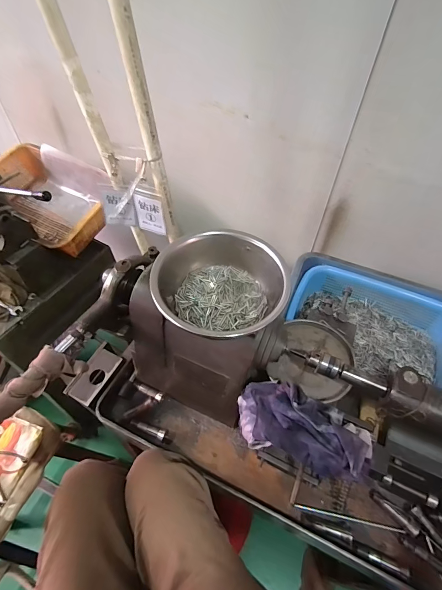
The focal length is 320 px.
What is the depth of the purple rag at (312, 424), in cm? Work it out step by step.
Opposite edges: (237, 401), (371, 459)
True size ≈ 19.4 cm
Size in the image = √((371 - 237)² + (459 - 401)²) = 146 px
Depth = focal length × true size / size in the image = 320 × 19.4 / 146 = 42.5 cm
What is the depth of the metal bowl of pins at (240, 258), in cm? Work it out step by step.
Opposite edges: (149, 283), (289, 283)
True size ≈ 19.3 cm
Size in the image = 289 - 149 = 140 px
Depth = focal length × true size / size in the image = 320 × 19.3 / 140 = 44.1 cm
